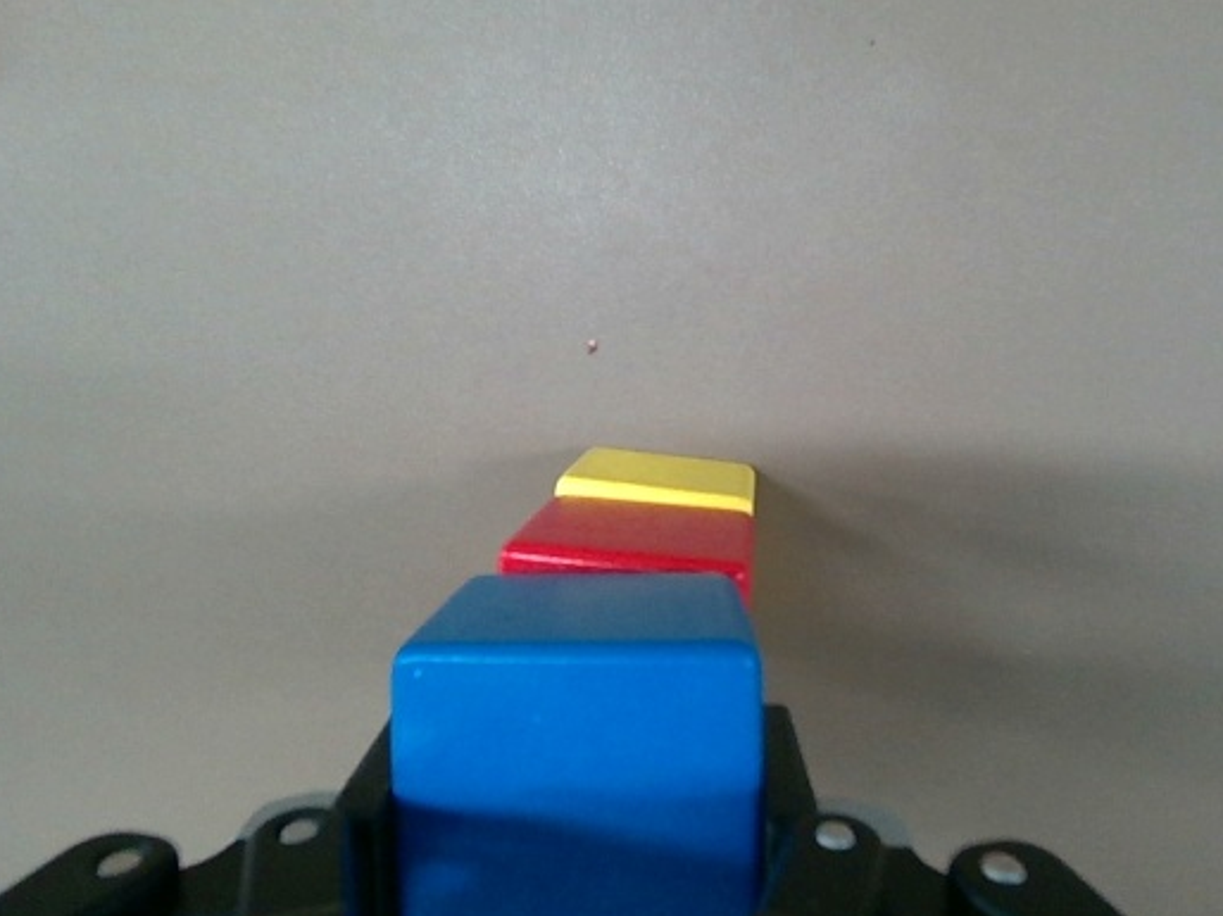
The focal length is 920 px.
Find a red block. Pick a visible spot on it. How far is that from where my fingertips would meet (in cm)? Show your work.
Where the fingertips would meet: at (599, 755), depth ~ 16.4 cm
Red block: at (626, 543), depth ~ 18.1 cm
Ahead = object depth - fingertip depth = 18.1 - 16.4 = 1.7 cm
Right of the fingertips ~ 0.4 cm
Down from the fingertips ~ -3.5 cm
Total distance = sqrt(ahead**2 + right**2 + down**2) = sqrt(1.7**2 + 0.4**2 + (-3.5)**2) = 3.9 cm
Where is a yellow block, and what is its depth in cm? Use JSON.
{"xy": [655, 481], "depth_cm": 23.5}
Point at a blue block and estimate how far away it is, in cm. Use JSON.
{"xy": [572, 762], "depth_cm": 12.1}
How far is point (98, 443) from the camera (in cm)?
28.8
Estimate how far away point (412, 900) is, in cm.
12.2
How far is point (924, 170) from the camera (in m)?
0.255
